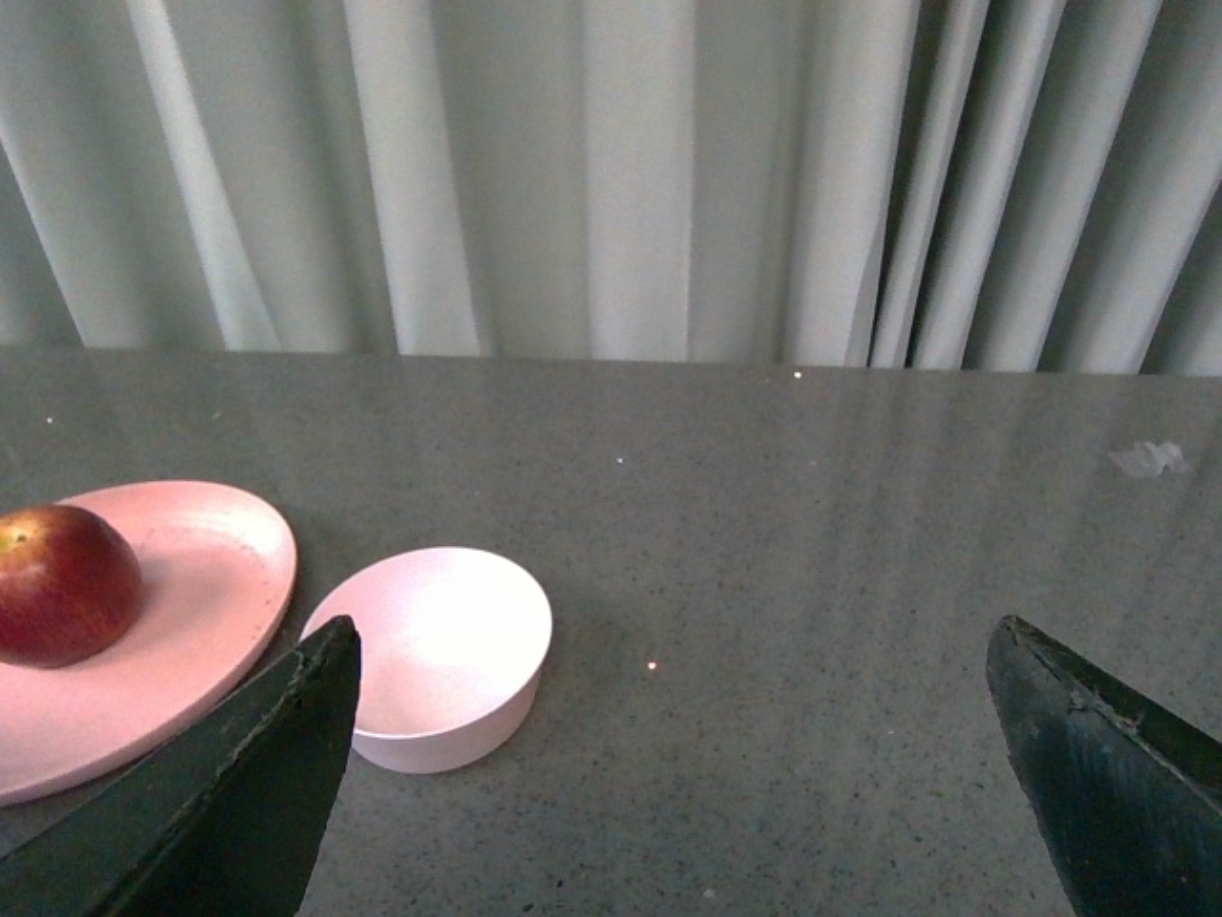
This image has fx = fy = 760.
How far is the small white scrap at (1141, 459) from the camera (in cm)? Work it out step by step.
Real span: about 5.6 cm
Edges: (1112, 459), (1184, 459)
Span in pixels = 1184 - 1112 = 72 px
Distance from the camera = focal length * real span / span in pixels = 760 * 5.6 / 72 = 59.1 cm
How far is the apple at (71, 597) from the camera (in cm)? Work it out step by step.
Real span: about 8.4 cm
Edges: (71, 507), (71, 661)
Span in pixels = 661 - 507 = 154 px
Distance from the camera = focal length * real span / span in pixels = 760 * 8.4 / 154 = 41.5 cm
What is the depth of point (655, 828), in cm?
33.3
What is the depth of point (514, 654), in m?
0.412
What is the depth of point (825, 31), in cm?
57.5
